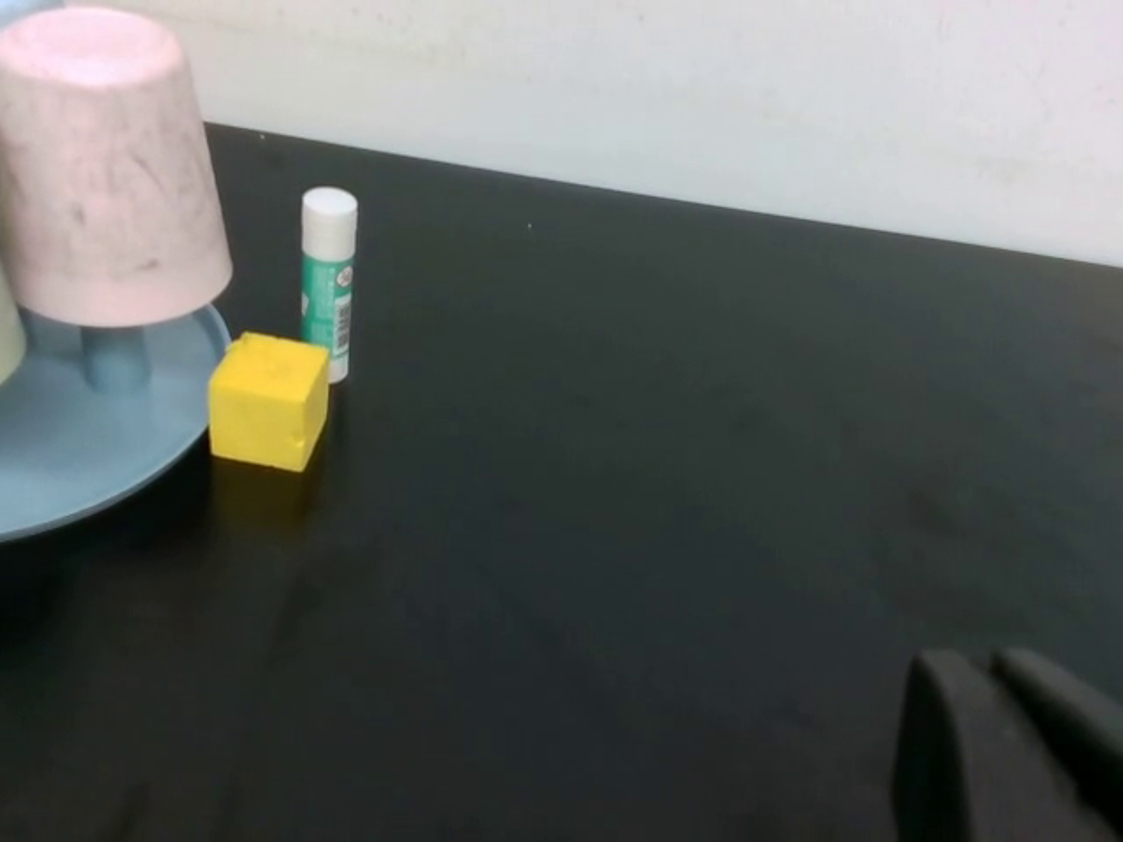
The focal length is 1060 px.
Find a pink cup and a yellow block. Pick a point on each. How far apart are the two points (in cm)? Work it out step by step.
Pink cup: pixel (114, 235), depth ≈ 31.4 cm
Yellow block: pixel (271, 381), depth ≈ 35.9 cm
Difference across the image ≈ 5.3 cm
Depth difference = 35.9 - 31.4 = 4.5 cm
Straight-line distance = √(difference across the image² + depth difference²) = √(5.3² + 4.5²) = 7.0 cm
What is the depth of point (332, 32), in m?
0.52
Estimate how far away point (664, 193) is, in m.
0.58
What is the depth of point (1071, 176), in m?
0.58
